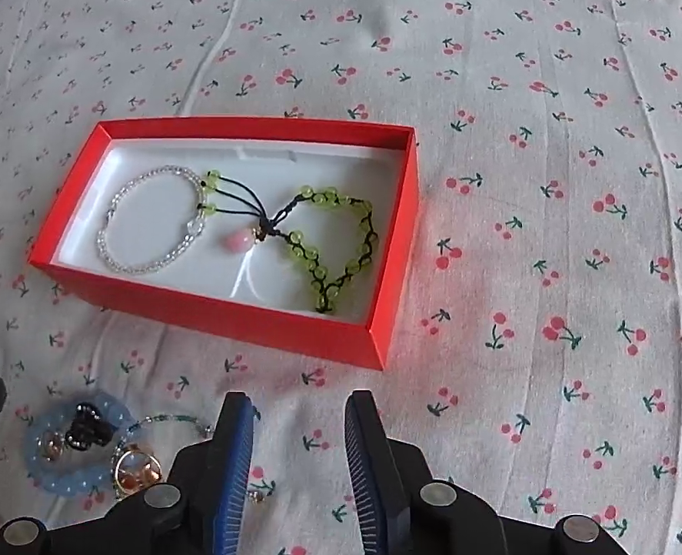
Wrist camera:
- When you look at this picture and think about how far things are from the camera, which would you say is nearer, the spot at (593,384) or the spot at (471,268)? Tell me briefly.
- That's the spot at (593,384).
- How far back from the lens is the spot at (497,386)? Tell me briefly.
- That's 190 millimetres.
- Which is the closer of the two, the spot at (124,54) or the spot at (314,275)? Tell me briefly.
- The spot at (314,275) is closer to the camera.
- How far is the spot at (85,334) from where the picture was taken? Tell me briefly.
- That's 240 millimetres.
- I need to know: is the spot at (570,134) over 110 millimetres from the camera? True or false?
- True
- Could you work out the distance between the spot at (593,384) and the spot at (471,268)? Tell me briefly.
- approx 79 millimetres
